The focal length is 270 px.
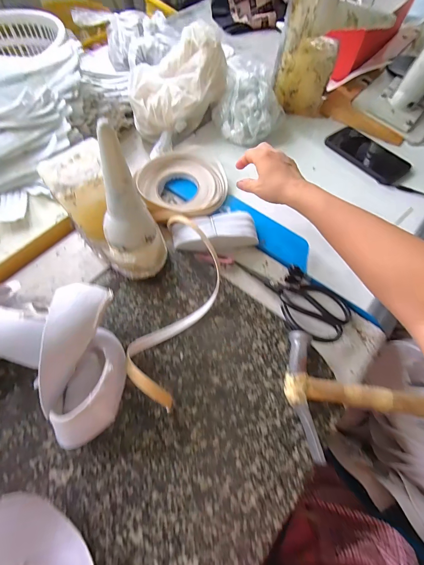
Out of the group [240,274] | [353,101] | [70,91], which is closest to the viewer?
[240,274]

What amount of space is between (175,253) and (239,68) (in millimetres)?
408

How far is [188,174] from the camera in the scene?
20.34 inches

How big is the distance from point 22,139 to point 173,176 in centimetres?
27.3

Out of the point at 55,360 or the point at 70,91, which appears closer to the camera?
the point at 55,360

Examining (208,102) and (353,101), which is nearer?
(208,102)

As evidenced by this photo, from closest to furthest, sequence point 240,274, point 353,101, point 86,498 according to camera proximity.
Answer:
point 86,498 → point 240,274 → point 353,101

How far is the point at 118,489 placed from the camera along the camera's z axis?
29.4 cm

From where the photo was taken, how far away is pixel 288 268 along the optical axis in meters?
0.439

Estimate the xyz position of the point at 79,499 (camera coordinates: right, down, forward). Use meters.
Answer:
(-0.142, 0.232, 0.290)

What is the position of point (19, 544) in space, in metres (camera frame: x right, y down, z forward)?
(-0.170, 0.232, 0.240)

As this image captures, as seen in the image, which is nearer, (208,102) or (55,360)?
(55,360)

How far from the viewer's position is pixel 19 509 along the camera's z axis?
24.8cm

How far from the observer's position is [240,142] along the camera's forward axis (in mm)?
566

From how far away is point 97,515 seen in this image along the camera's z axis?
0.929 feet

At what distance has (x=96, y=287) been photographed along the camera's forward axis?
0.980 feet

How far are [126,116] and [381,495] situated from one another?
2.847 feet

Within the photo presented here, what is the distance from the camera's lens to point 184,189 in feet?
1.716

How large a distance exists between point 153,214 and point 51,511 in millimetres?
385

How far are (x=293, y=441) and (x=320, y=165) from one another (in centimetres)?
49.9

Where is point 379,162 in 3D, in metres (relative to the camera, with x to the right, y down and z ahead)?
(0.447, -0.319, 0.721)

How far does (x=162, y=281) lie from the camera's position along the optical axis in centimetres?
41.4

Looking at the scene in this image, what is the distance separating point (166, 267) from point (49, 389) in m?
0.222
